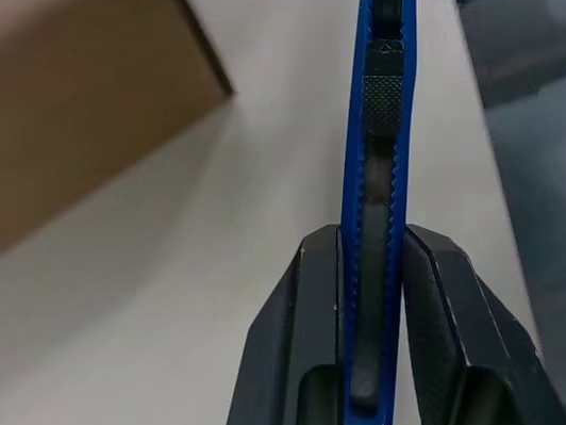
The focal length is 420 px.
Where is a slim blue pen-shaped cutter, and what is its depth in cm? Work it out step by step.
Position in the image: (384, 71)
Opposite edges: (342, 209), (404, 213)
Size in the image = √((404 − 342)² + (213 − 209)²) = 62 px
Physical size ≈ 1.4 cm
Distance = focal length × physical size / size in the image = 420 × 1.4 / 62 = 9.5 cm
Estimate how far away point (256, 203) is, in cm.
12.5
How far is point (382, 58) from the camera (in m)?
0.096
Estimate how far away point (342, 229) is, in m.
0.092
